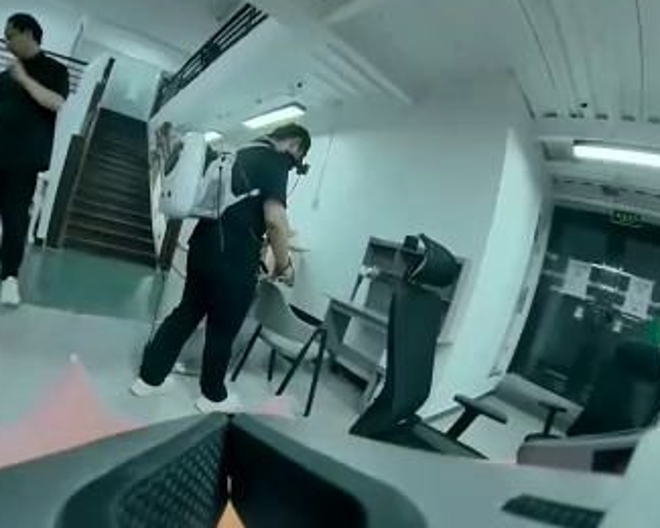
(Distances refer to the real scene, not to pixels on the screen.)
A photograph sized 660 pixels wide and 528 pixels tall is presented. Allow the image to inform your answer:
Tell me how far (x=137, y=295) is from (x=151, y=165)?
12.073 ft

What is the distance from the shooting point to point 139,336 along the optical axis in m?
1.621

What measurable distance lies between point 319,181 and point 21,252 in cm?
300.9

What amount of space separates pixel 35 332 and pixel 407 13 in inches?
127.87

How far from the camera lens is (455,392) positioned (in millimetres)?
2710

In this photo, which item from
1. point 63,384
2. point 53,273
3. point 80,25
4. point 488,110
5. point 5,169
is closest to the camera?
point 63,384

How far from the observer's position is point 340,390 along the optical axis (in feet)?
8.258

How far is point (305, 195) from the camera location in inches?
144.50

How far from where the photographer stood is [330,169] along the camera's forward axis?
3.475m

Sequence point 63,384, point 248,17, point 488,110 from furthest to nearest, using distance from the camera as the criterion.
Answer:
point 248,17 > point 488,110 > point 63,384

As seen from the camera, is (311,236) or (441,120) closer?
(441,120)

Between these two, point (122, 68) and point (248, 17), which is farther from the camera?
point (122, 68)

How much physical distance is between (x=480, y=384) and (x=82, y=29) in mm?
10063

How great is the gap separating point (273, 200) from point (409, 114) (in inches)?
85.19

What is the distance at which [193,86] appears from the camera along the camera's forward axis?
12.402 feet

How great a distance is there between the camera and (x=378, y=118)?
3131 millimetres

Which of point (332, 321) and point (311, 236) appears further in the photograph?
point (311, 236)

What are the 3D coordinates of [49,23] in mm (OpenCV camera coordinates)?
(-5691, -5730, 3920)

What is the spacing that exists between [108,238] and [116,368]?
2.346m

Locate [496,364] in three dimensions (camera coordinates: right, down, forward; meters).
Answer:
(1.986, 1.125, 3.586)

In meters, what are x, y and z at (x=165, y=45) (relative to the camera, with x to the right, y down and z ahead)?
(-3.451, -5.292, 5.646)

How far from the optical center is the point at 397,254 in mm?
2670

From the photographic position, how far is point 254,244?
1380 mm
